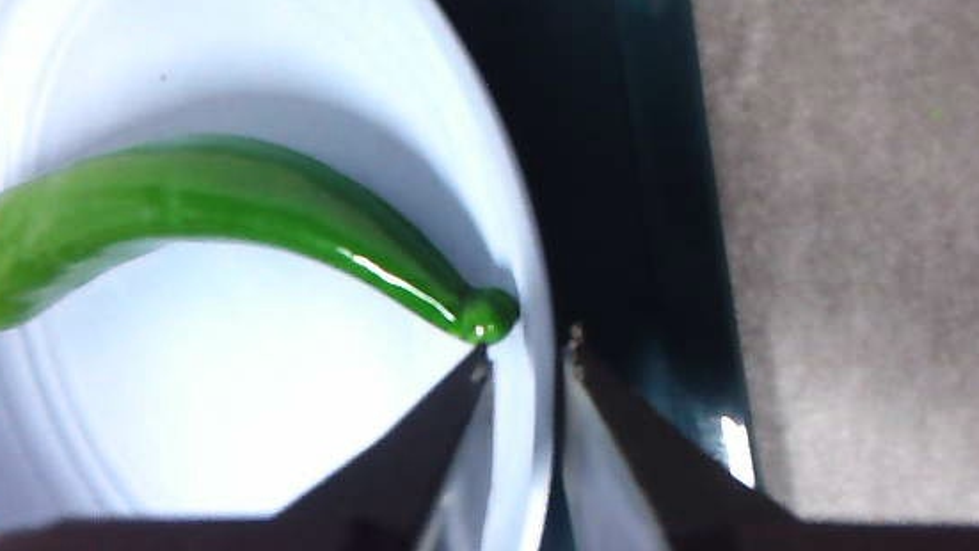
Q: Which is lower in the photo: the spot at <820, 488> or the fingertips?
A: In the photo, the spot at <820, 488> appears lower than the fingertips.
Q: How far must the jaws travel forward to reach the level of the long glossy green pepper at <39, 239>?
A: Around 5.1 cm forward.
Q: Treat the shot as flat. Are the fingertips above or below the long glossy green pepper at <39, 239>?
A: The fingertips appear below the long glossy green pepper at <39, 239> in the shot.
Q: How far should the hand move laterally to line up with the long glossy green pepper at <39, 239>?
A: Just about 10.3 cm to the left.
